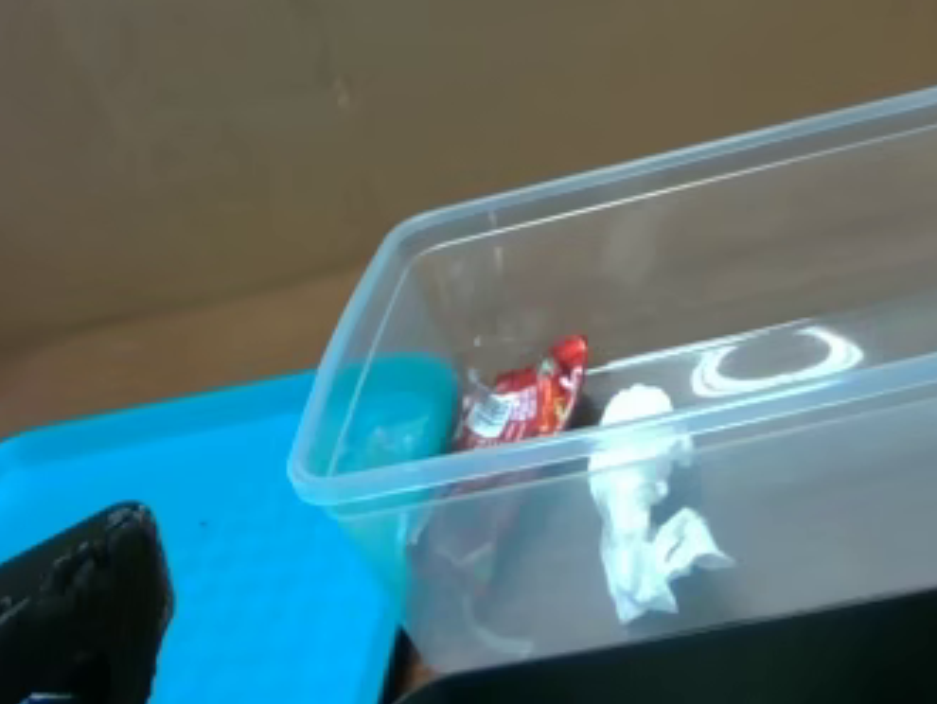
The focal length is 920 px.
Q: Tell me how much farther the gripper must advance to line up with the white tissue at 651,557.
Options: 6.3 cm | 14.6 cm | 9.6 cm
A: 14.6 cm
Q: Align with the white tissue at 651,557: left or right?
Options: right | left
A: right
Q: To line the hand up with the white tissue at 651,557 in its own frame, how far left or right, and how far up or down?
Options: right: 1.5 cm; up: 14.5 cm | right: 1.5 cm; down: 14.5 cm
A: right: 1.5 cm; down: 14.5 cm
